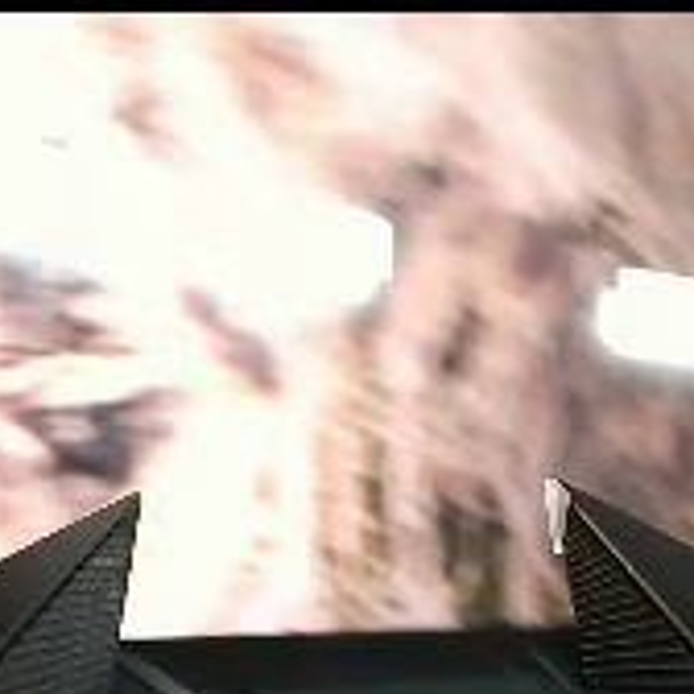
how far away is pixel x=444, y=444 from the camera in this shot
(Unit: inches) 17.5
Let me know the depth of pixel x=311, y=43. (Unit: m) 0.412
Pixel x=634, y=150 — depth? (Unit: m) 0.516
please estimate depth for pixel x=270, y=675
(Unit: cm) 39.7
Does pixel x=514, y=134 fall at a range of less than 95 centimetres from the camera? Yep
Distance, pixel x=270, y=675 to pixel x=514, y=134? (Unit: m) 0.268
